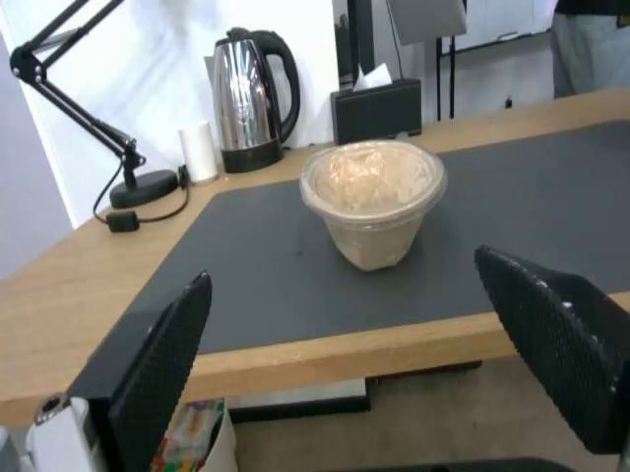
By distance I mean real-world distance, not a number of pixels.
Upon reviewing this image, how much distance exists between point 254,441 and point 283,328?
1.00 metres

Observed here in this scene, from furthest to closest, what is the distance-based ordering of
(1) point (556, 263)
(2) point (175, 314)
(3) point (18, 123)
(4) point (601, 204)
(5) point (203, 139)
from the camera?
(3) point (18, 123) → (5) point (203, 139) → (4) point (601, 204) → (1) point (556, 263) → (2) point (175, 314)

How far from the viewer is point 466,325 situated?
0.24 m

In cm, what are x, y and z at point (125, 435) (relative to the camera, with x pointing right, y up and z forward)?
(-3.9, -3.0, 6.6)

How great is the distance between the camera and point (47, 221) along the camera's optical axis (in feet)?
2.92

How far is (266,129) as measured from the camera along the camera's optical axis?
2.401 feet

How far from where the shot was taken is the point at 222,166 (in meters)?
0.80

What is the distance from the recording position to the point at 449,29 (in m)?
1.65

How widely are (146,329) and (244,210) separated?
1.509 feet

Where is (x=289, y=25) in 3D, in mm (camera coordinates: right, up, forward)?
(-60, 391, 777)

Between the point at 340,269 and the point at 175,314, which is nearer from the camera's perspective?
the point at 175,314

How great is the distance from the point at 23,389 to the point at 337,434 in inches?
39.05

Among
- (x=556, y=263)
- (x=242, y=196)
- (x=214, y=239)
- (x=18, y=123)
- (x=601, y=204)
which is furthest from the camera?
(x=18, y=123)

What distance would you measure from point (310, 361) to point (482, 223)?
9.54 inches

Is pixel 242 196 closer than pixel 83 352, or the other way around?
pixel 83 352

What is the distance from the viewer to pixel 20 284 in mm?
444

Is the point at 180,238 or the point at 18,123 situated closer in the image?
the point at 180,238

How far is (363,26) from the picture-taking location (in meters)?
0.89

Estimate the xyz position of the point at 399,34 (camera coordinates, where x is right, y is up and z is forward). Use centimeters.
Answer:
(51.4, 92.7, 191.7)

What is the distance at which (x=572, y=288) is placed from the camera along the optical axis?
0.09 m

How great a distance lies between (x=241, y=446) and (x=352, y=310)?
1019 millimetres

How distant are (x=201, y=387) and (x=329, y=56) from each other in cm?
70.6

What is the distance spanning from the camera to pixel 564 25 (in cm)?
105.9
